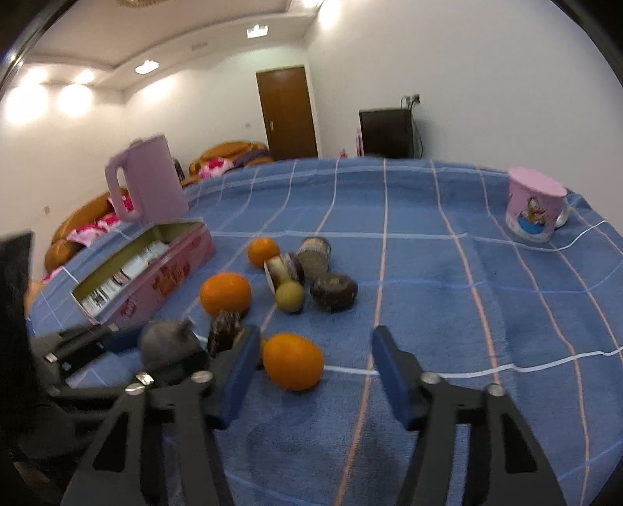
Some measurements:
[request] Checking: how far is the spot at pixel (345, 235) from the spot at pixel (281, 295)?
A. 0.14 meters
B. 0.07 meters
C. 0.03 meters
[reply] A.
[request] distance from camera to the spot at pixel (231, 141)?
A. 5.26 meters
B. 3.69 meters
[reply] B.
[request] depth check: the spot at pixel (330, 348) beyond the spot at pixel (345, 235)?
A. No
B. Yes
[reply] A.
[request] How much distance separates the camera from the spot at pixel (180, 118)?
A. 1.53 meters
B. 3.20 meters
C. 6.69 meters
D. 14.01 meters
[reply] B.
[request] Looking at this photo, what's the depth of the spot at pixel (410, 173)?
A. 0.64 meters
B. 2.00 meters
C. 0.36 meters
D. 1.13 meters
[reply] C.
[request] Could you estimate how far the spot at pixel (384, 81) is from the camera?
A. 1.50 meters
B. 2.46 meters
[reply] A.
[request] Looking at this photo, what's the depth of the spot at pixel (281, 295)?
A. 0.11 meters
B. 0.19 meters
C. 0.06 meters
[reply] B.
